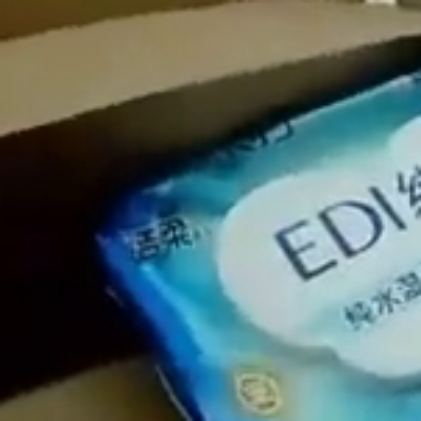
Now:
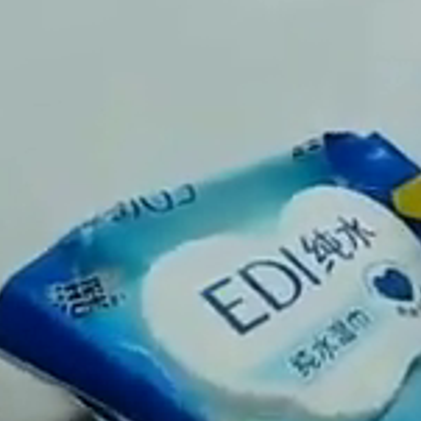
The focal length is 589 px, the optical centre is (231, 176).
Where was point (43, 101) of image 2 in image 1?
out of view
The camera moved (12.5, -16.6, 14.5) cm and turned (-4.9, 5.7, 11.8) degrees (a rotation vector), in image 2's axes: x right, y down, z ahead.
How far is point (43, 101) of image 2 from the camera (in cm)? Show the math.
Match in image 1: out of view, so can't triangulate
Estimated depth ≈ 26.9 cm
